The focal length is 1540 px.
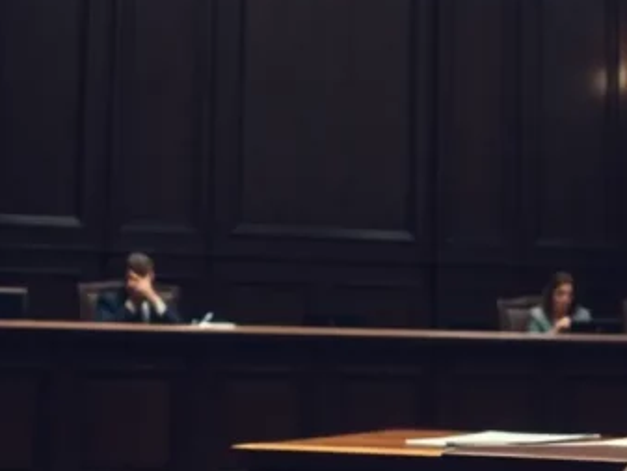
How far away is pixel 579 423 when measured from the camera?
24.4ft

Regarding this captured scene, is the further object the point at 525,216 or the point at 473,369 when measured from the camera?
the point at 525,216

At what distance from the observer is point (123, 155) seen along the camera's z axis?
9.15m

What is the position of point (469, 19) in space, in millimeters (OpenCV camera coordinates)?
(1013, -1397, 9939)

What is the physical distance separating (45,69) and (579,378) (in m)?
3.66

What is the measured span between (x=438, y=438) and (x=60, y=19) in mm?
6694

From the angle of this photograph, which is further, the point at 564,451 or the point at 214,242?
the point at 214,242

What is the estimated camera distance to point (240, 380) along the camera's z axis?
693 centimetres

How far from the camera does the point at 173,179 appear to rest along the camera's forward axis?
9262 millimetres

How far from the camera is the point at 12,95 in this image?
29.4ft

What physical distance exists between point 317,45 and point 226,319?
1.80 m

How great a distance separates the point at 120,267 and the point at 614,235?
3282 mm

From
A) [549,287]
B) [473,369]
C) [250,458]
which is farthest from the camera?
[549,287]

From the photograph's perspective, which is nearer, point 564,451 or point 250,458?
point 564,451

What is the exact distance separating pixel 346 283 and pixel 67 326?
3162 mm

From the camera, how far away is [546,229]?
32.9ft

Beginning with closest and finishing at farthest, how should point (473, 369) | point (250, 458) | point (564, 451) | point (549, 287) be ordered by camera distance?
point (564, 451) → point (250, 458) → point (473, 369) → point (549, 287)

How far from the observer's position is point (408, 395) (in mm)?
7172

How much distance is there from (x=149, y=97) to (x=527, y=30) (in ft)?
8.45

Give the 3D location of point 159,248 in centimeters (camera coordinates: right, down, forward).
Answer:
(-91, 8, 915)

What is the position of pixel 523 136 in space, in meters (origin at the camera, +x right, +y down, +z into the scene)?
(1.36, -0.64, 9.98)

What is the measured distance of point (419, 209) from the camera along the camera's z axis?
9747 millimetres

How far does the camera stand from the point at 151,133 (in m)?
9.23
